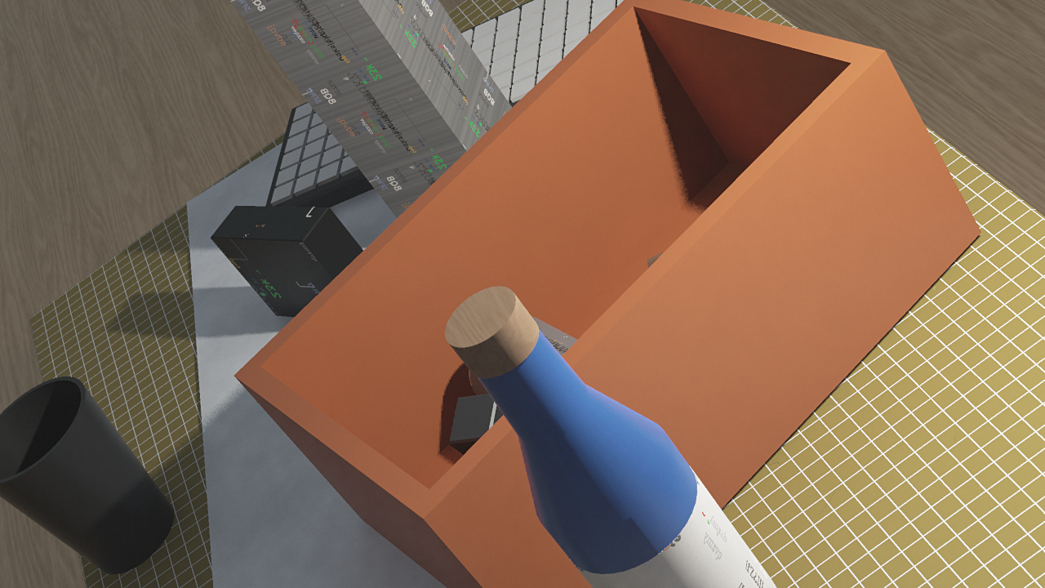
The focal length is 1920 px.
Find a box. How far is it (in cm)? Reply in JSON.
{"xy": [286, 251], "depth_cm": 115.8}
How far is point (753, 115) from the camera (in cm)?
101.8
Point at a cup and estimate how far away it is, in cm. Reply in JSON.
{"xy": [80, 477], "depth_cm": 108.0}
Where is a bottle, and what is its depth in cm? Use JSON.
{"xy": [598, 464], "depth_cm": 71.9}
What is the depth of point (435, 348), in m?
1.02
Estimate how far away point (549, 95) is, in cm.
101.7
